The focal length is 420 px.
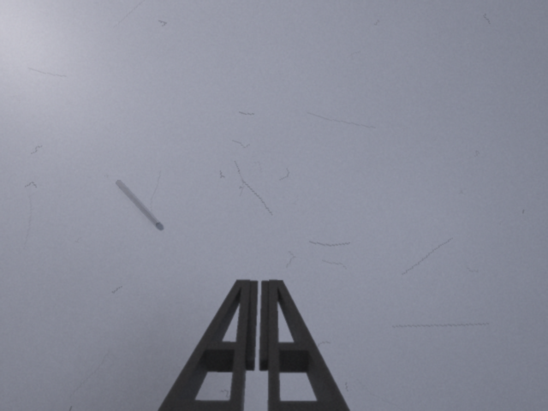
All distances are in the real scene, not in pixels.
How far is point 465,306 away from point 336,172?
0.300 ft

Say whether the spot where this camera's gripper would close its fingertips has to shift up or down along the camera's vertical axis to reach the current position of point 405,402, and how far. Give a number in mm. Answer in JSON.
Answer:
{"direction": "down", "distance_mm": 67}

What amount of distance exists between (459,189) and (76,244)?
0.198 meters

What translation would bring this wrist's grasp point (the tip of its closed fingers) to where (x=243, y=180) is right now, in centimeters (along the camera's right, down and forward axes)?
(-1.2, -3.7, 9.5)

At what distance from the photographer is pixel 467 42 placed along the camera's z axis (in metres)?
0.241

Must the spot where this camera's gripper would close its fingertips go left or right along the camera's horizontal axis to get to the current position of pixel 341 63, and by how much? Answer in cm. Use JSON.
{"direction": "right", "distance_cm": 4.2}

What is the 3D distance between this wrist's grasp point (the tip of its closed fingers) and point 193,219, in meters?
0.099

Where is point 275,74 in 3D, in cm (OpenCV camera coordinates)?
(0.1, -7.3, 23.6)

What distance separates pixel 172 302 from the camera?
8.15 inches

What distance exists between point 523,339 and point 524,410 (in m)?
0.032

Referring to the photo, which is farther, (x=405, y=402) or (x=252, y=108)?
(x=252, y=108)

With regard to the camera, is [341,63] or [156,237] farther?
[341,63]

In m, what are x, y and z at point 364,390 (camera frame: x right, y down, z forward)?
(0.042, 0.087, 0.198)

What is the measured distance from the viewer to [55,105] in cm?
23.1

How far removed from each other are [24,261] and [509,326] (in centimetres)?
24.0

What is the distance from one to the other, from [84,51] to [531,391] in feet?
0.949

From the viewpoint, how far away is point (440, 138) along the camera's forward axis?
0.227m

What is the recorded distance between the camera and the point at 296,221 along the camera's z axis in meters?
0.217

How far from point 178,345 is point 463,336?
0.449 ft

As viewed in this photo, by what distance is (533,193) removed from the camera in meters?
0.220

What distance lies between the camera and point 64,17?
0.801ft

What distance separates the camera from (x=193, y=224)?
0.216 metres

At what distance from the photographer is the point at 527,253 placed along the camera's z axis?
0.213 metres

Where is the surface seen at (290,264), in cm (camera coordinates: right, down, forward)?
(0.8, 2.9, 21.2)
